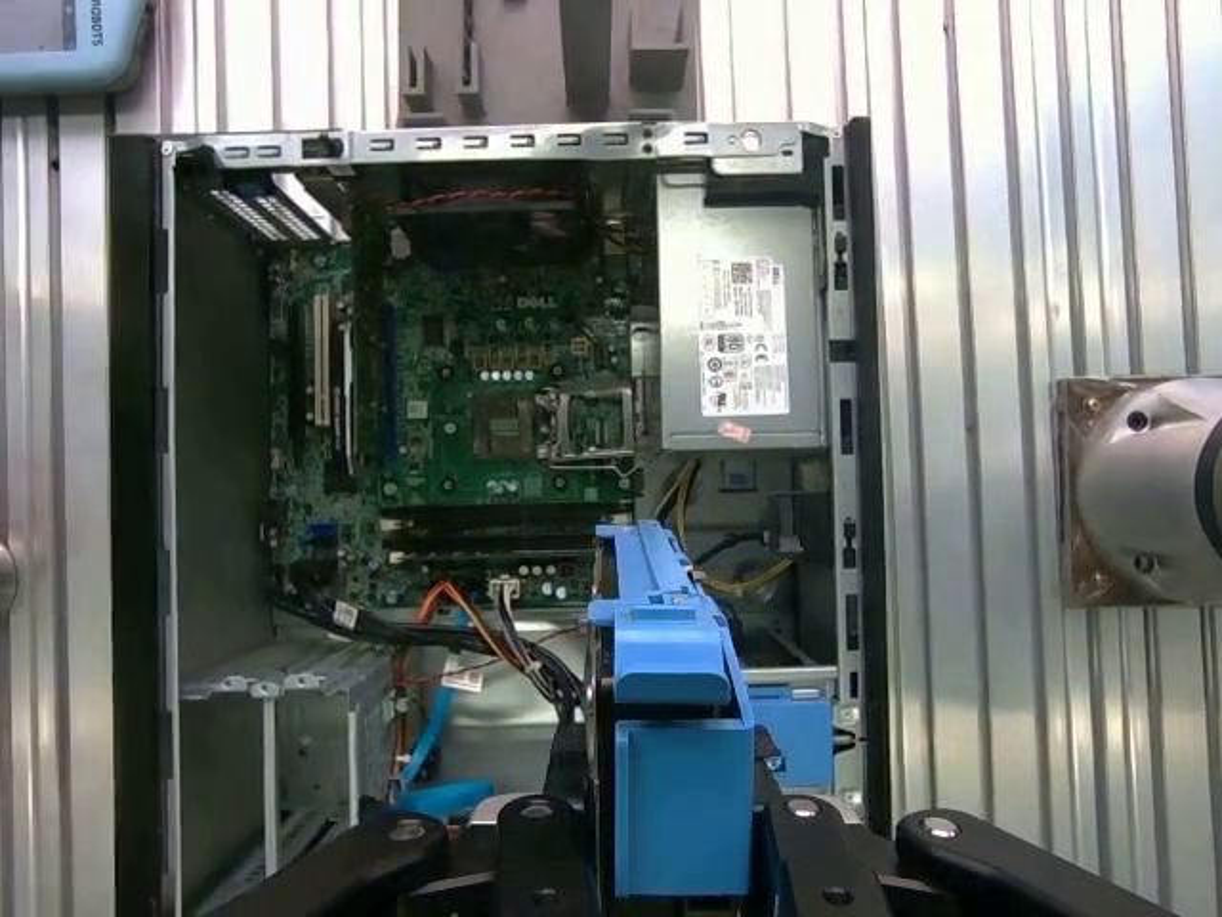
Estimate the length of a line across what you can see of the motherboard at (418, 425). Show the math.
Physical span ≈ 24.3 cm
Opposite edges: (272, 425), (637, 427)
Span in pixels = sqrt((637 - 272)^2 + (427 - 425)^2) = 365 px
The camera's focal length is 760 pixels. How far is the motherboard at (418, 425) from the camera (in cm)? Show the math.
Distance from the camera = focal length * physical span / span in pixels = 760 * 24.3 / 365 = 50.6 cm
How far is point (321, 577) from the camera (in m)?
0.496
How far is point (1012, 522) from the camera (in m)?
0.526
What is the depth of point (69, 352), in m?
0.526
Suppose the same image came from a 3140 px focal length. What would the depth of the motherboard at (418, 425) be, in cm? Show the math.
Distance from the camera = focal length * physical span / span in pixels = 3140 * 24.3 / 365 = 209.0 cm
